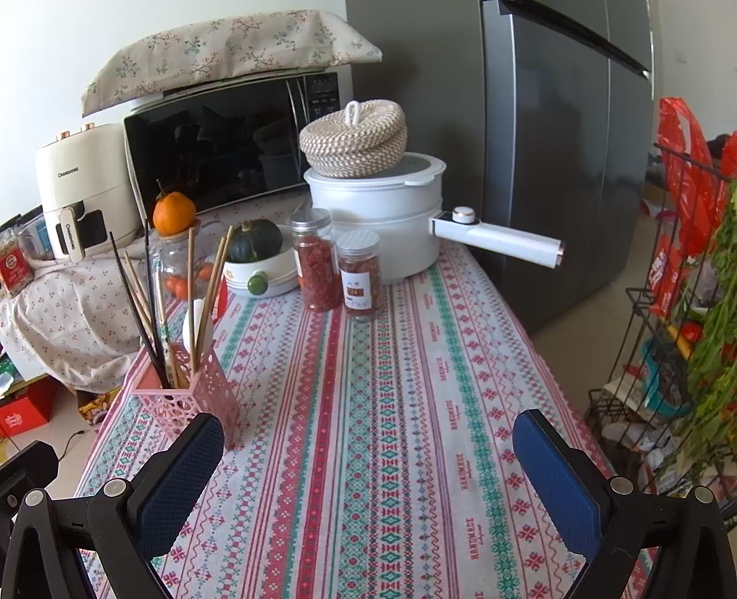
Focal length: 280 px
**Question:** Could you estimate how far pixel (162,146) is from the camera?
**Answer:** 50.3 cm

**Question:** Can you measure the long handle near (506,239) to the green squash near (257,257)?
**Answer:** 38.9 cm

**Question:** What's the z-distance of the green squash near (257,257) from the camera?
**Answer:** 53.0 cm

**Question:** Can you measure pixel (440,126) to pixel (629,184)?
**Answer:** 74.9 cm

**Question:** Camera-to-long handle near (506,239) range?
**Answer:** 46.1 cm

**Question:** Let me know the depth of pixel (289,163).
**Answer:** 66.4 cm

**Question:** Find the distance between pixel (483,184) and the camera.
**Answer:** 61.5 cm

